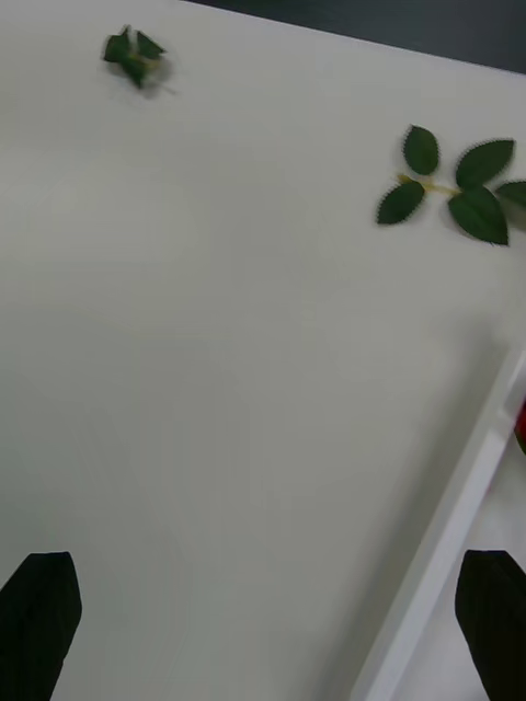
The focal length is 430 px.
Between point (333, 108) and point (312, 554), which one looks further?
point (333, 108)

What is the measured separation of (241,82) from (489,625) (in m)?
0.474

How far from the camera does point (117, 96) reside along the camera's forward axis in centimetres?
45.5

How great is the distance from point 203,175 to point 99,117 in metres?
0.150

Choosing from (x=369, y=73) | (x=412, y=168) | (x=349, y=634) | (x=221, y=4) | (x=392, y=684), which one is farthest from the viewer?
(x=221, y=4)

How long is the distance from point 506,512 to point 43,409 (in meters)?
0.370

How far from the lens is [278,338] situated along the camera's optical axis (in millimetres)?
351

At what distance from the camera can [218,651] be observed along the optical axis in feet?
0.992

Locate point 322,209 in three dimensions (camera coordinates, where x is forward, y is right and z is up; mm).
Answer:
(372, 56, 123)

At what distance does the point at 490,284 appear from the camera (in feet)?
1.074

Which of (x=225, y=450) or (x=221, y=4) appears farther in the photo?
(x=221, y=4)

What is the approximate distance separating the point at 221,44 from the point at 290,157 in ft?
0.546

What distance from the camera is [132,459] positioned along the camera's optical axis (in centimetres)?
35.1

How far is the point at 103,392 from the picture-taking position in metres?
0.371

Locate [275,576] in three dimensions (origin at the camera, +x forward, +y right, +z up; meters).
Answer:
(0.307, 0.013, -0.161)

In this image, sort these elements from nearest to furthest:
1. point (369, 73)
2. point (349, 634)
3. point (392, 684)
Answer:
1. point (392, 684)
2. point (349, 634)
3. point (369, 73)

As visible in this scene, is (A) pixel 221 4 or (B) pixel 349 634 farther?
(A) pixel 221 4

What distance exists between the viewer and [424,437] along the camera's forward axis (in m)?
0.310

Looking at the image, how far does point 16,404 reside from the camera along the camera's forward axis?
0.386 meters

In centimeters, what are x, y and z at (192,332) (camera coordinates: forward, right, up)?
(36.8, -5.5, 1.7)

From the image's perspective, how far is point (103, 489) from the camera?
34.9 centimetres

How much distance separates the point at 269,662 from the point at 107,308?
1.010 feet

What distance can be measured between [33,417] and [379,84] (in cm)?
43.5
